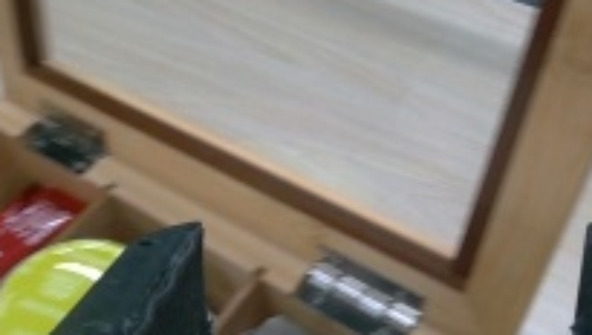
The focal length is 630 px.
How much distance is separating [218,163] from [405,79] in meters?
0.179

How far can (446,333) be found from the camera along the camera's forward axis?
0.183 m

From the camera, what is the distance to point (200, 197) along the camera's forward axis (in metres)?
0.225

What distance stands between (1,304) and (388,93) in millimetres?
231

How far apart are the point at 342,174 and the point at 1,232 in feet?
0.519

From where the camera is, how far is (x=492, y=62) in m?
0.367

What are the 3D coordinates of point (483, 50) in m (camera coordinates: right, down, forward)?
(0.113, -0.069, 0.375)

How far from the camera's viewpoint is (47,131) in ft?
0.851

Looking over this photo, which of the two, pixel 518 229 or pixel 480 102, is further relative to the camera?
pixel 480 102

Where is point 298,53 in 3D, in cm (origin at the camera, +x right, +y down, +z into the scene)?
(0.3, -6.8, 39.0)

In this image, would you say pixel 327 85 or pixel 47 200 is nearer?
pixel 47 200

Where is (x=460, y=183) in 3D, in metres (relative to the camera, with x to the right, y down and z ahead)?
(0.083, 0.008, 0.312)

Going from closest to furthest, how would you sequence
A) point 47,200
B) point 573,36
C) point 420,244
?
point 573,36
point 420,244
point 47,200

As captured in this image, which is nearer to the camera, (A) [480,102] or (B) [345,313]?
(B) [345,313]

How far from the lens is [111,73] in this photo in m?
0.395

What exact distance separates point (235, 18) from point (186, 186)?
0.216m

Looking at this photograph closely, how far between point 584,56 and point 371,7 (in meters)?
0.291

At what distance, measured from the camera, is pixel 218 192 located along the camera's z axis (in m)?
0.219

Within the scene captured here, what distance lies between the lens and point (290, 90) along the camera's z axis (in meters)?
0.369

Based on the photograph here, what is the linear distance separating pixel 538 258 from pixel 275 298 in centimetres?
8.6

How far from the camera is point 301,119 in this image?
13.89 inches

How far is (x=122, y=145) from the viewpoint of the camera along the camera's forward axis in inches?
9.50

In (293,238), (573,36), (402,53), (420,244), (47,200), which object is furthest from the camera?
(402,53)
